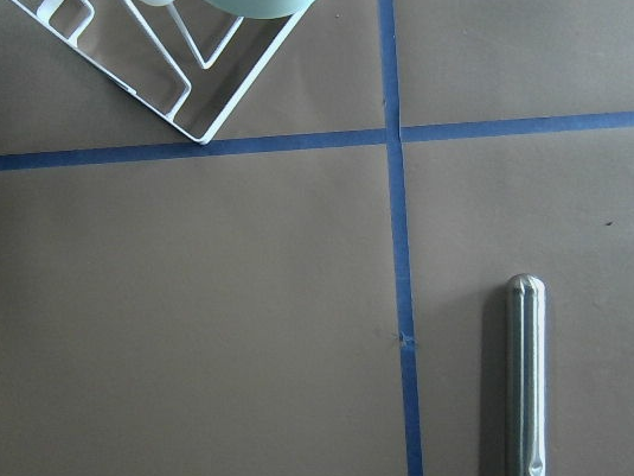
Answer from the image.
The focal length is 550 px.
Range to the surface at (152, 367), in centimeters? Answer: 35.4
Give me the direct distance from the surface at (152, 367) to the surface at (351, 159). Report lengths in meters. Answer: 0.185
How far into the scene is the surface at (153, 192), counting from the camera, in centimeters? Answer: 35.3
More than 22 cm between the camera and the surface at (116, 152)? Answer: yes
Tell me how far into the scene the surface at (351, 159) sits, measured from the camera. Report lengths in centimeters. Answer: 35.4
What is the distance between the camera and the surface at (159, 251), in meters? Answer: 0.353
